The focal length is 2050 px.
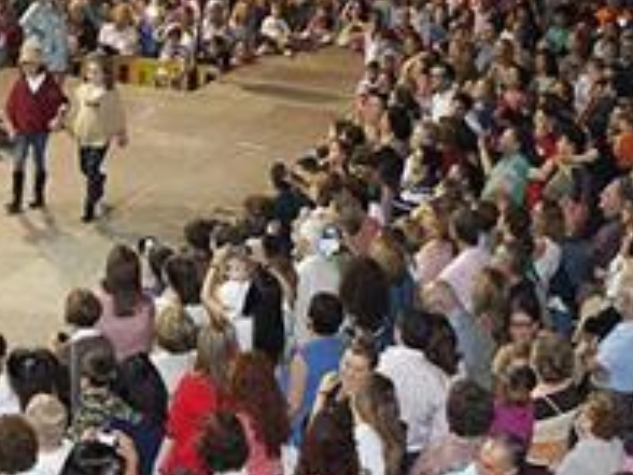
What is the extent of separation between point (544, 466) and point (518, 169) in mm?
4651

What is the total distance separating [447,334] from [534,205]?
11.5 ft

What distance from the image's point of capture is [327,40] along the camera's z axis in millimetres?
23694

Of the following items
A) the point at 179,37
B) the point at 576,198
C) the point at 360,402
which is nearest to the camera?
the point at 360,402

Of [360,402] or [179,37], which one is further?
[179,37]

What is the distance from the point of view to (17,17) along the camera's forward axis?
19475mm

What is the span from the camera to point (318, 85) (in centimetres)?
2141

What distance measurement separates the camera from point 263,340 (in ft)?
33.9

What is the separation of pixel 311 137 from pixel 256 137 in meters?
0.52

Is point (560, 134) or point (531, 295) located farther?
point (560, 134)

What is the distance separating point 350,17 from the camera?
23472mm

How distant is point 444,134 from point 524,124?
2.37 ft

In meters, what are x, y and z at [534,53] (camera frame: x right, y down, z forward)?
(1.78, -1.52, 17.22)

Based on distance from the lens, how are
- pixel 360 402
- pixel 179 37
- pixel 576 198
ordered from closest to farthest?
1. pixel 360 402
2. pixel 576 198
3. pixel 179 37

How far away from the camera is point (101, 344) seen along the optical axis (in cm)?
952

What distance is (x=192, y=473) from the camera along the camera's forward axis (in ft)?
25.8

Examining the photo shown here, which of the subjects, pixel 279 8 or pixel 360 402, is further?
pixel 279 8

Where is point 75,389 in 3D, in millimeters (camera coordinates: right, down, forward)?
(-1128, 714, 9570)

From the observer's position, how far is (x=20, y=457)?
7405 millimetres

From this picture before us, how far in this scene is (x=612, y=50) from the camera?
16848mm

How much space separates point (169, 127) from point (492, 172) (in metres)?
6.47

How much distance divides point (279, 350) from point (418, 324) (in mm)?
1510

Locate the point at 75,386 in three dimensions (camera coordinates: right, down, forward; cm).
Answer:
(-113, 70, 955)
